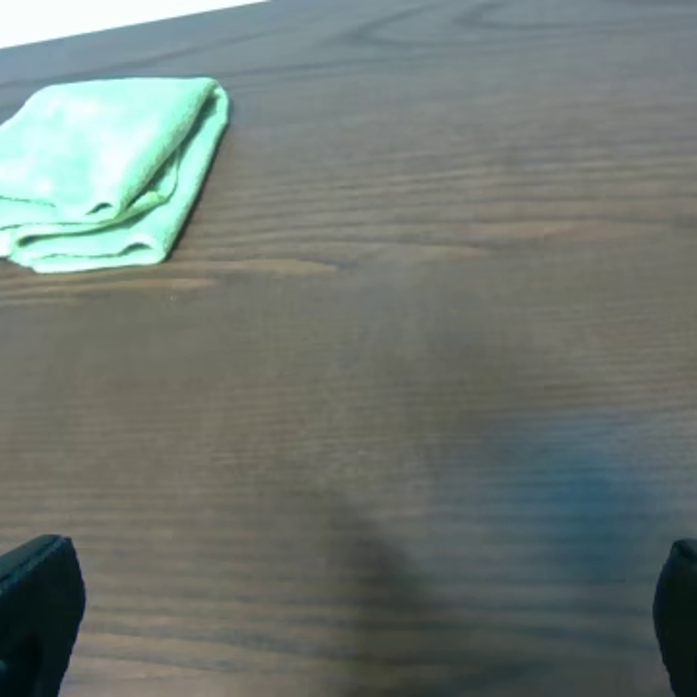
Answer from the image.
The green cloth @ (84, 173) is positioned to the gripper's left.
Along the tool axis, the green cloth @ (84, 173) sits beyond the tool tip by 29.0 centimetres.
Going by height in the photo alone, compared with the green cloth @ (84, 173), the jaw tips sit lower.
